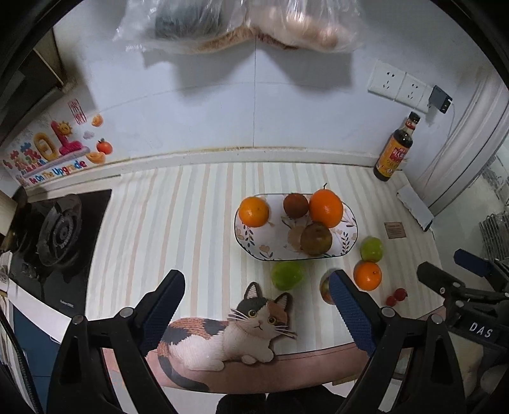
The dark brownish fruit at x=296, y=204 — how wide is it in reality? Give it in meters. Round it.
About 0.05 m across.
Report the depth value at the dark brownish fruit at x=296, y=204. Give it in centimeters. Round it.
It's about 39 cm away.
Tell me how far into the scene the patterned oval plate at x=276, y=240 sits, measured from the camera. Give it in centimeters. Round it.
Depth: 40 cm.
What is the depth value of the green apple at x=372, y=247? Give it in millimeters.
About 362 mm from the camera.
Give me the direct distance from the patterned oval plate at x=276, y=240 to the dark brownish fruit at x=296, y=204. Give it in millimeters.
Around 85 mm.
